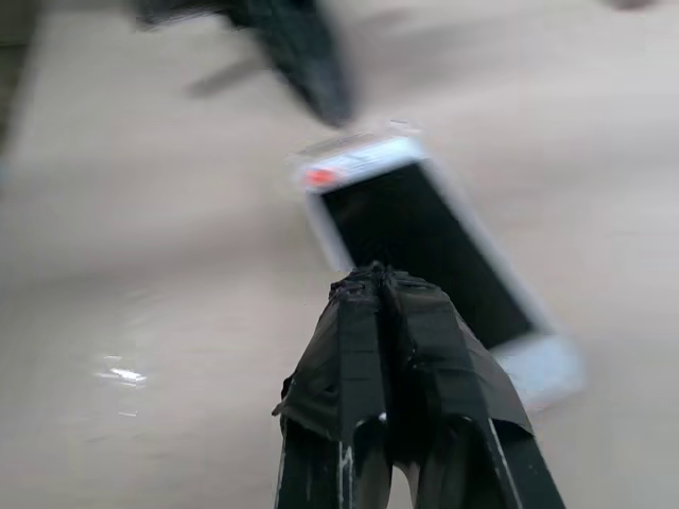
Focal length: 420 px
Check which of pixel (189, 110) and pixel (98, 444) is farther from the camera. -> pixel (189, 110)
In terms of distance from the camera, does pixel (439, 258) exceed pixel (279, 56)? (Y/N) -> N
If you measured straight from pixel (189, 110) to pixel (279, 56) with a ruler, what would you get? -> 2.0 inches
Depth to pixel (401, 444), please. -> 2.6 inches
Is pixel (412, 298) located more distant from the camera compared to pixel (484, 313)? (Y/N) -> N
